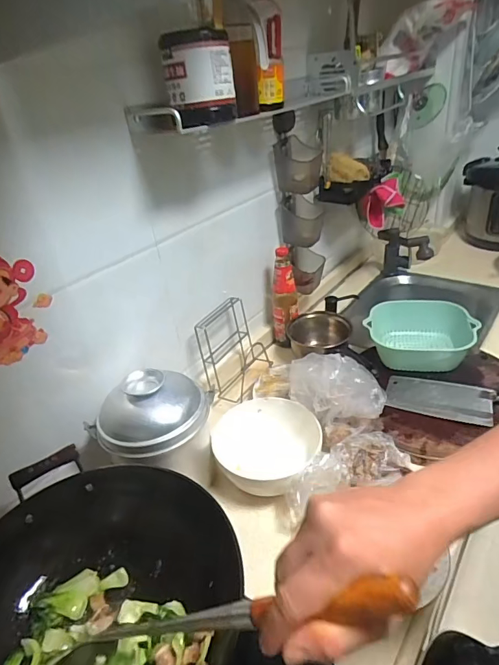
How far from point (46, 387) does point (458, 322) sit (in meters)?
0.935

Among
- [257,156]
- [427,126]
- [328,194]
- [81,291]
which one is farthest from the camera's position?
[427,126]

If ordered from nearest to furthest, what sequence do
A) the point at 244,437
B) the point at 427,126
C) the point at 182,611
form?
the point at 182,611 < the point at 244,437 < the point at 427,126

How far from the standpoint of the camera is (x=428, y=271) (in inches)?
58.86

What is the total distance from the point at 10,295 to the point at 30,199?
162mm

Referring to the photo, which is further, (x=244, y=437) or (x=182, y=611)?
(x=244, y=437)

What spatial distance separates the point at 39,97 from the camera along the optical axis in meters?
0.606

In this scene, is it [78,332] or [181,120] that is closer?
[181,120]

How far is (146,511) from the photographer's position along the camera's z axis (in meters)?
0.590

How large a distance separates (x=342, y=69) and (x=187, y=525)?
3.545 ft

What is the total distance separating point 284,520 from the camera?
0.738 meters

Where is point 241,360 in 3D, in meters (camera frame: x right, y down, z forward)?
(-0.021, 0.074, 1.111)

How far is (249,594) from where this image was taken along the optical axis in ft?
2.089

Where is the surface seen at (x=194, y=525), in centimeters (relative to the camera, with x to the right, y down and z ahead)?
(-7.6, 26.6, 58.5)

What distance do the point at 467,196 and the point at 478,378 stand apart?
125.7 centimetres

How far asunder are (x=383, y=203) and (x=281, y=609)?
1139 millimetres

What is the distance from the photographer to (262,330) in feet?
3.944

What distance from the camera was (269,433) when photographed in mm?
870

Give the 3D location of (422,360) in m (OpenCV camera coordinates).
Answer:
(0.380, 0.062, 0.934)

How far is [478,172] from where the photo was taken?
4.997 feet

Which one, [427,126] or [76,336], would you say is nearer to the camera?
[76,336]

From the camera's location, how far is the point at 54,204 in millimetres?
693

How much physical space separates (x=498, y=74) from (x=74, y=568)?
1.775 m
